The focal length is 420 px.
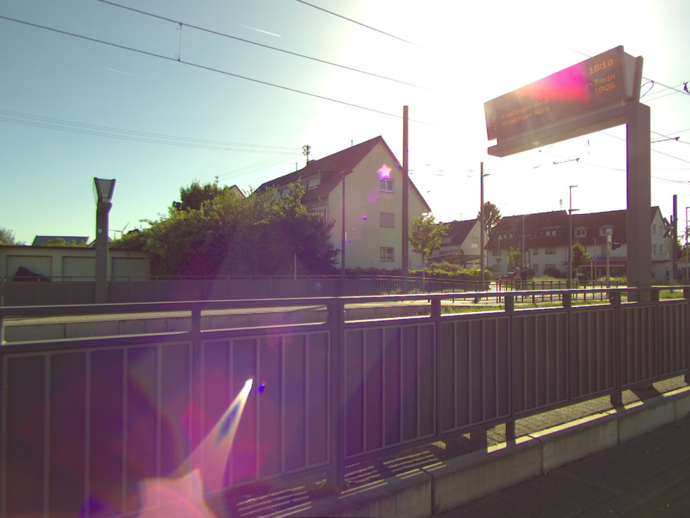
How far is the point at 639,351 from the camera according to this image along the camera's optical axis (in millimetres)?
4044

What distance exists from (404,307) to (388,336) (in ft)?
17.1

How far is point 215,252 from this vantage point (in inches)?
885

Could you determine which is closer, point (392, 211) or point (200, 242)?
point (200, 242)

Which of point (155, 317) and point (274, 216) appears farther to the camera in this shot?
point (274, 216)

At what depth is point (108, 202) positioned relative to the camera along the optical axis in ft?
32.8

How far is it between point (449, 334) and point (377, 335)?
1523 mm

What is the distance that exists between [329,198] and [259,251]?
9.44m

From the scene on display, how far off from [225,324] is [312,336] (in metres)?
3.40

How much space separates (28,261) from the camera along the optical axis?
25.3m

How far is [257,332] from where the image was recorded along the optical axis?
885cm

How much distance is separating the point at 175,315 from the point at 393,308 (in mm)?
6527

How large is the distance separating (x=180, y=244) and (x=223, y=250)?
2.23 meters

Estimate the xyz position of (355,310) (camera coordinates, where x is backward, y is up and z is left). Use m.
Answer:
(-12.59, -1.46, -0.28)

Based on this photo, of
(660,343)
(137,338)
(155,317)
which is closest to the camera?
(660,343)

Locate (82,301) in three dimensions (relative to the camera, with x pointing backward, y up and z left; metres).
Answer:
(-11.22, -1.11, 7.08)

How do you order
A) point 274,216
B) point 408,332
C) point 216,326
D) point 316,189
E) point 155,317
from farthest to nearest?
point 316,189, point 274,216, point 216,326, point 155,317, point 408,332

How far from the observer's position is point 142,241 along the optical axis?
1099 inches

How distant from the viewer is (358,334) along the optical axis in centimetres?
835

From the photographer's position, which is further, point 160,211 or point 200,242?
point 160,211

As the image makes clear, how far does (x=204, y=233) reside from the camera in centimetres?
2174

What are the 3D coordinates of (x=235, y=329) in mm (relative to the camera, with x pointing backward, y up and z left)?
(-9370, -1497, 2452)

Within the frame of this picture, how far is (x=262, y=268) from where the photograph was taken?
26.6 meters
